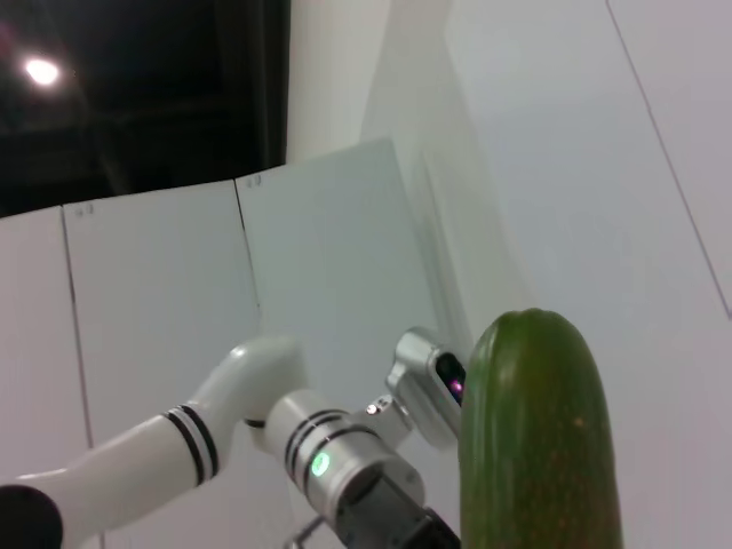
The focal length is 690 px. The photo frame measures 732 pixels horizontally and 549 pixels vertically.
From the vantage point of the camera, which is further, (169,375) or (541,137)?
(169,375)

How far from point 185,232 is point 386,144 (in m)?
0.47

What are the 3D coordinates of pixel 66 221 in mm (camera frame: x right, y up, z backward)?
(-657, 119, -1495)

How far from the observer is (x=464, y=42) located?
0.96m

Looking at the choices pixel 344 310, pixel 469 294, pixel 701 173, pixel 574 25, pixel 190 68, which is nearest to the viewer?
pixel 701 173

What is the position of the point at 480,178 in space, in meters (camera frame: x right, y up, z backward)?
(0.156, 0.142, -1.006)

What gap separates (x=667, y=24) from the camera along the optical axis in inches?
22.55

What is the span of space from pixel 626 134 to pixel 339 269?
844mm

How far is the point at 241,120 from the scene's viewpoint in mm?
4262

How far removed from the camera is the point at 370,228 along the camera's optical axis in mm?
1433

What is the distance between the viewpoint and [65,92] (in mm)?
3745

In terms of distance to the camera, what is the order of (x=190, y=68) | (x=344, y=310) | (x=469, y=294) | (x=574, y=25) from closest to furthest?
(x=574, y=25), (x=469, y=294), (x=344, y=310), (x=190, y=68)

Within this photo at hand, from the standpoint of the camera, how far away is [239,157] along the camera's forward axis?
4353 millimetres

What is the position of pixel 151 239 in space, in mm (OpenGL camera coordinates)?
(-475, 79, -1486)

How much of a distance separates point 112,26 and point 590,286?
3361 mm

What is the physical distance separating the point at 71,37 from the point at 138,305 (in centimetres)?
255.2

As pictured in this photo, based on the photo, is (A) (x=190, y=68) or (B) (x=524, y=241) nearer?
(B) (x=524, y=241)

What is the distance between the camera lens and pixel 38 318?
1.42 meters

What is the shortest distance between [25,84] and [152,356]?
279.2cm

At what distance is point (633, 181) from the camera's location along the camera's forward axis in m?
0.66

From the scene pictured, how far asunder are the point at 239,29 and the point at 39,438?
2.75 meters

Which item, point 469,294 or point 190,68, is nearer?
point 469,294

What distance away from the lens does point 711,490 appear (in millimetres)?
630
